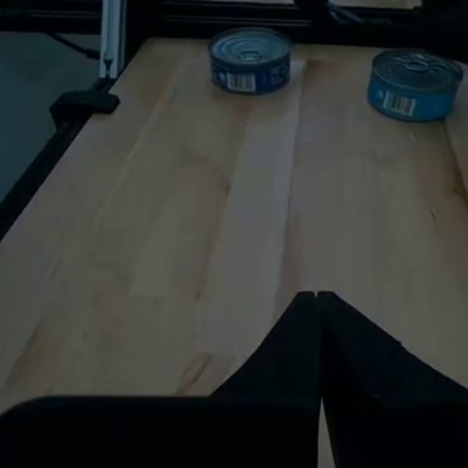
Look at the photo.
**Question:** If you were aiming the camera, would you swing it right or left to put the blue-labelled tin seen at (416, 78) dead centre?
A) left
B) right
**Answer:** B

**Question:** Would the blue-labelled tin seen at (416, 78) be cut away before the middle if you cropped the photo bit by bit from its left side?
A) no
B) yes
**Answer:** A

